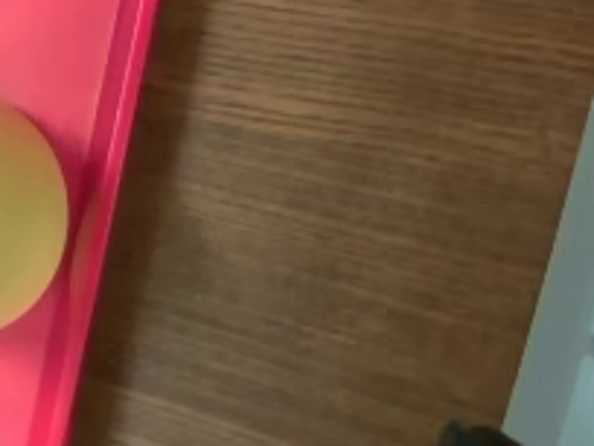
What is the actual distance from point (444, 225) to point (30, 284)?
11.5 cm

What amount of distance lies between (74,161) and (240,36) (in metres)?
0.06

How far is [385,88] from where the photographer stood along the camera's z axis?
0.27 m

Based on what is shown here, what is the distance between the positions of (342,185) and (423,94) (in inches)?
1.31

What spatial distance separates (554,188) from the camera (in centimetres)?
26.7

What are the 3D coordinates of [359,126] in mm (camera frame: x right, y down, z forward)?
(16, -27, 272)

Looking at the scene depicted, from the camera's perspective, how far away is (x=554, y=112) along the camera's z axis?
0.875 feet

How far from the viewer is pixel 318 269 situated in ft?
0.90

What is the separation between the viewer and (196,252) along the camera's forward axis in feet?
0.91

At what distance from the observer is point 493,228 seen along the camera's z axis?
0.882ft

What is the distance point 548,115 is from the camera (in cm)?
26.7

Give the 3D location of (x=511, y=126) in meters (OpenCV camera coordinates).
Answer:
(0.055, -0.027, 0.268)

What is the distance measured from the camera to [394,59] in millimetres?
271

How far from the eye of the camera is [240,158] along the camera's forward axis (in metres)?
0.28

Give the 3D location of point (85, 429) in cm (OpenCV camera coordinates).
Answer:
(-6.3, 6.1, 28.2)

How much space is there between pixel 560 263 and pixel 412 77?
2.42 inches

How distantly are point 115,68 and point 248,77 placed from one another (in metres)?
0.04

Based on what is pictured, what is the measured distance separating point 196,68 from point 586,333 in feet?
0.41
